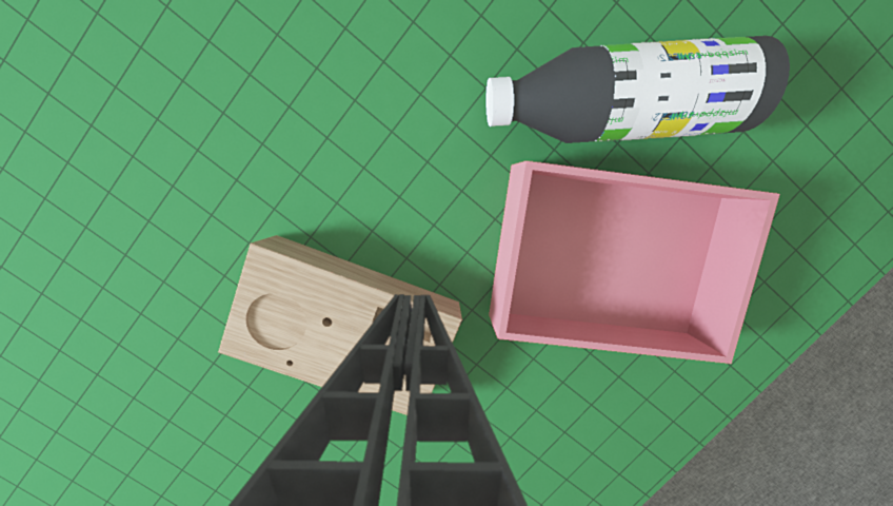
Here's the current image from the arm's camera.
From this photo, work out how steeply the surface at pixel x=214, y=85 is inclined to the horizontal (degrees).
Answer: 0
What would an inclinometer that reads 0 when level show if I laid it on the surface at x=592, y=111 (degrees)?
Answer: 29
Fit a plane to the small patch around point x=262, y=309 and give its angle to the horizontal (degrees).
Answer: 0
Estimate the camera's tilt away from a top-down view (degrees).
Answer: 11
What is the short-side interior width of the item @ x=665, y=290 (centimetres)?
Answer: 11.4
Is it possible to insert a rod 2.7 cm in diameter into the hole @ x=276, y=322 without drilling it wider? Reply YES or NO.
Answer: YES.
